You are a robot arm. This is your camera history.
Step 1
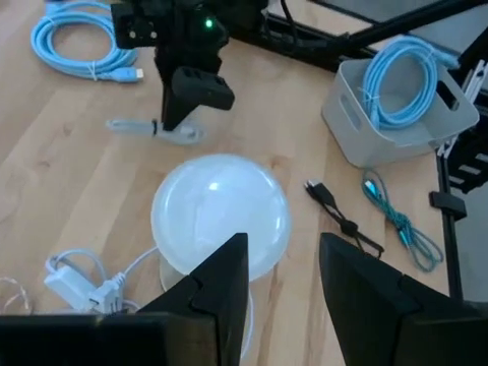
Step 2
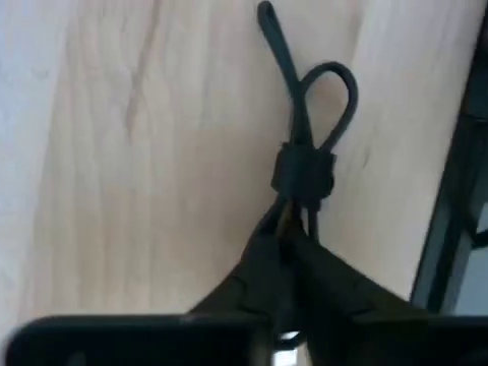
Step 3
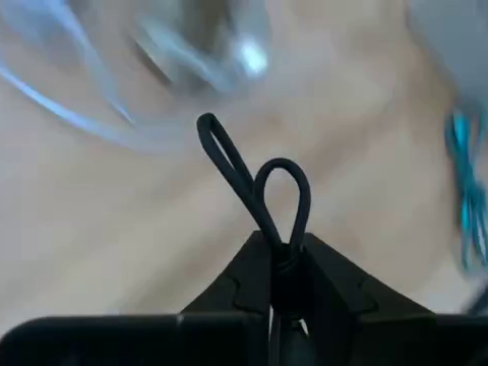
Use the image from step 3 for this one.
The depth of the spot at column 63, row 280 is 205 mm.
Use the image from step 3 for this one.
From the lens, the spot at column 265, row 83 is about 258 mm away.
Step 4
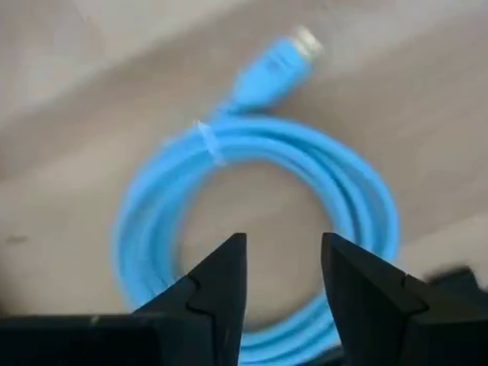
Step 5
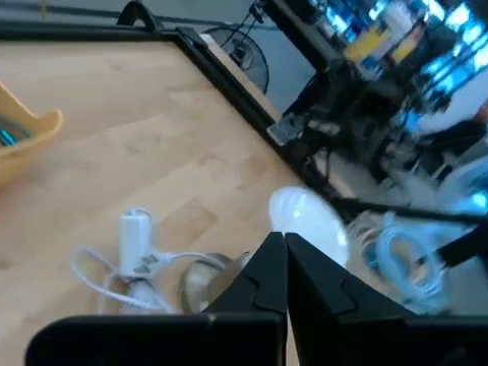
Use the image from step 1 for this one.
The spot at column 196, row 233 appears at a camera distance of 216 mm.
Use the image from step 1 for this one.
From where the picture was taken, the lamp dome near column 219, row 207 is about 226 mm away.
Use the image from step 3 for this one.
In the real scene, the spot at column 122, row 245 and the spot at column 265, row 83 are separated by 158 mm, point to point.
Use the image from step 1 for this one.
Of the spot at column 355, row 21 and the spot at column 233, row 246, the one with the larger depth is the spot at column 355, row 21.
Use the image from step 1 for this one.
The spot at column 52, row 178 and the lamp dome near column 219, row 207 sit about 254 mm from each other.
